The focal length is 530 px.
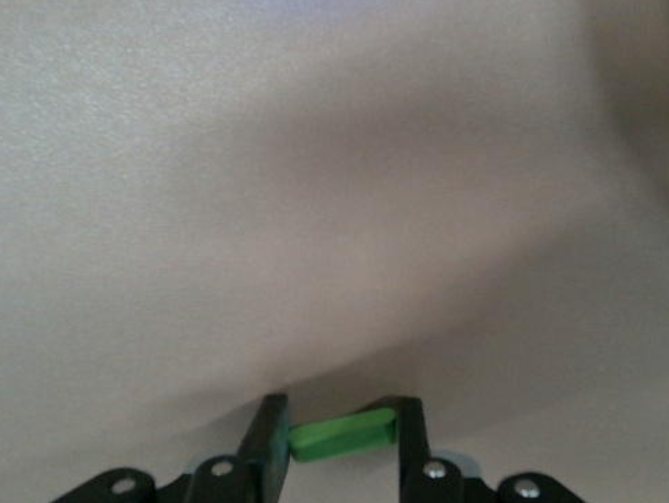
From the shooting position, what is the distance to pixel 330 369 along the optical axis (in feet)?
0.52

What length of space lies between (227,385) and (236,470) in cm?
4.2

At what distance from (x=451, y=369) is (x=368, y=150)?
0.226ft

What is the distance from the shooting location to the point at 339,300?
0.499 ft

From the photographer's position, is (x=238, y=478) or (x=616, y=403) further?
(x=616, y=403)

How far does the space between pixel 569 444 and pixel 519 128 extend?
10.1 centimetres

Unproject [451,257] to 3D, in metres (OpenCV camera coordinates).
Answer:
(0.033, 0.002, 0.148)

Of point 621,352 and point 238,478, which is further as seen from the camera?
point 621,352

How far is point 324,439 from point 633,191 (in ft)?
0.37

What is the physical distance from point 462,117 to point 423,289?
49 mm

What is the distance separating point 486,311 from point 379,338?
32 mm

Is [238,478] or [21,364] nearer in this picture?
[238,478]

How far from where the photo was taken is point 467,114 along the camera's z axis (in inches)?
5.43

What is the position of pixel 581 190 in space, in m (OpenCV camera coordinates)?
(0.069, -0.017, 0.142)

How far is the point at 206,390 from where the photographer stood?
0.525ft

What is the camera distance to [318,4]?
0.13m

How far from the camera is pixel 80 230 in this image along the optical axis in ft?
0.49

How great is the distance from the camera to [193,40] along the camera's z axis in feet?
0.44

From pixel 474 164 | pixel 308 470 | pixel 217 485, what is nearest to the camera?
pixel 217 485

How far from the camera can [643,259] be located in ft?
0.48

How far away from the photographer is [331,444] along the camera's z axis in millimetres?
154

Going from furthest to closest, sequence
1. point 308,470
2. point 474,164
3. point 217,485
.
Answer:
point 308,470 → point 474,164 → point 217,485

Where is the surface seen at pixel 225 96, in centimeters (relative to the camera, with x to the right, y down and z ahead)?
(-2.8, -4.0, 13.8)
